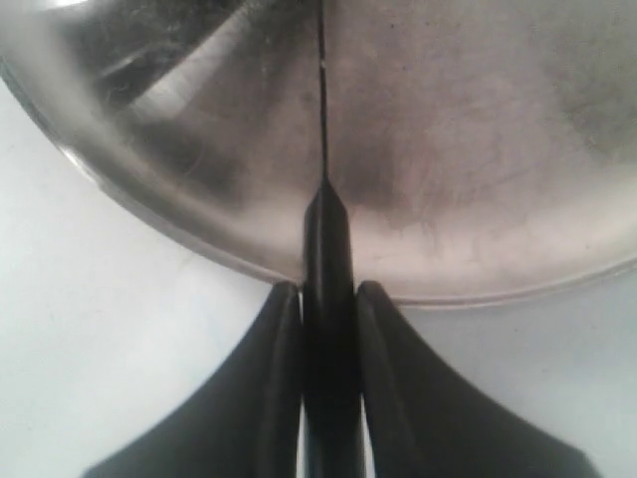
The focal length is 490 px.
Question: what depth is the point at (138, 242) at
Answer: The camera is 165 mm from the point at (138, 242).

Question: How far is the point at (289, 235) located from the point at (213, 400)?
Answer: 84 mm

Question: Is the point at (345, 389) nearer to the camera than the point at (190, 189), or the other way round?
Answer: The point at (345, 389) is nearer.

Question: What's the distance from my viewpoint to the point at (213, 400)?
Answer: 76 mm from the camera.

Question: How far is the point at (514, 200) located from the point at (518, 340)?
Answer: Estimated: 44 mm.

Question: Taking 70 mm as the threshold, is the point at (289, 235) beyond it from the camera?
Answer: yes

